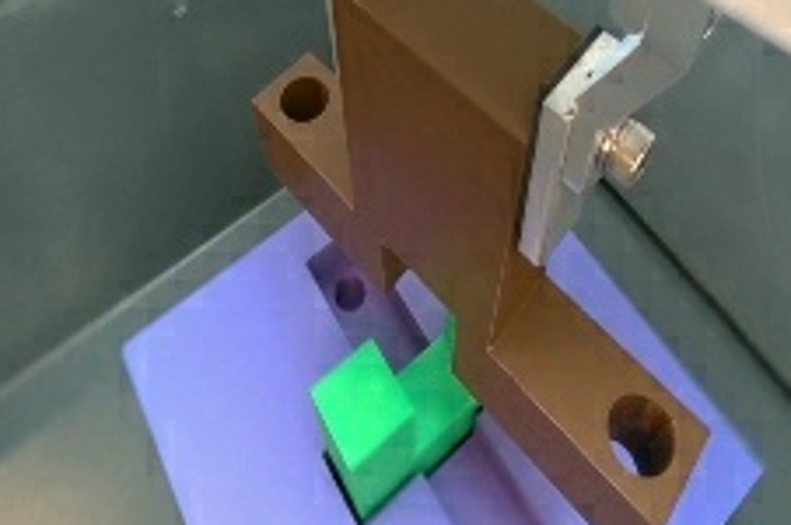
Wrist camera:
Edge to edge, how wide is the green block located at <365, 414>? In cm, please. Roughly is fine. 3
